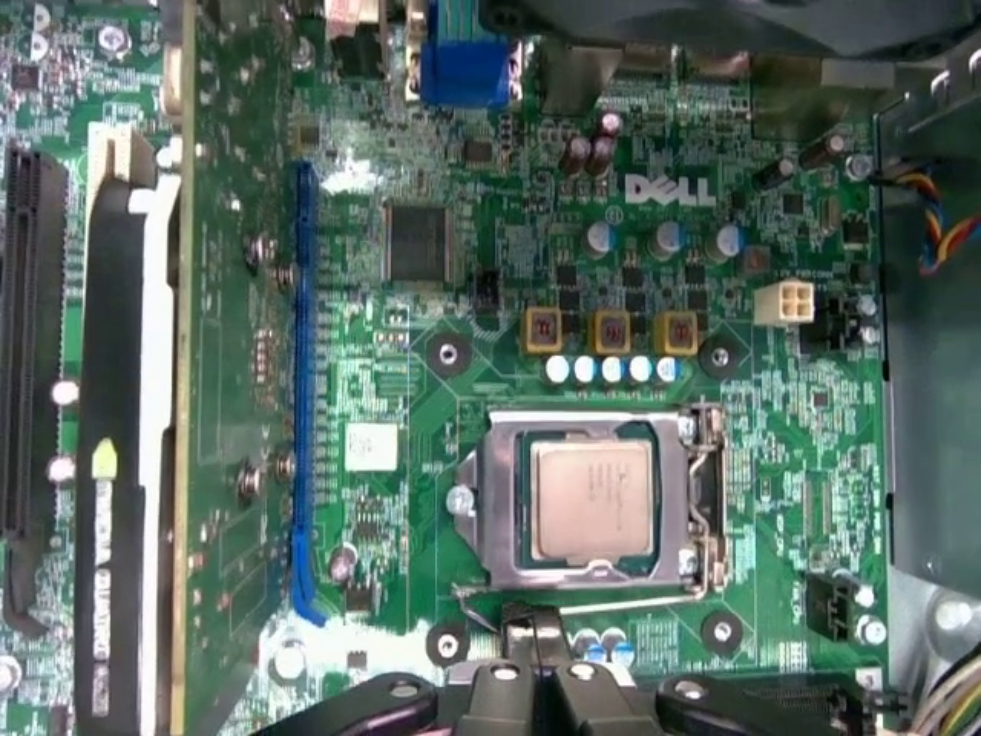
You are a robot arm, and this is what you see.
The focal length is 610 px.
- In a photo editor, should I drag the graphics card at [115, 462] left or right to bring it horizontally closer to the cpu?
[A] right [B] left
- [A]
- Would a block dropped immediately to the image-right of the graphics card at [115, 462] crowd the space between the graphics card at [115, 462] and the cpu?
[A] no [B] yes
- [B]
- In a depth map coloured red for near and blue for far, would the cpu be redder than the graphics card at [115, 462]?
[A] no [B] yes
- [A]
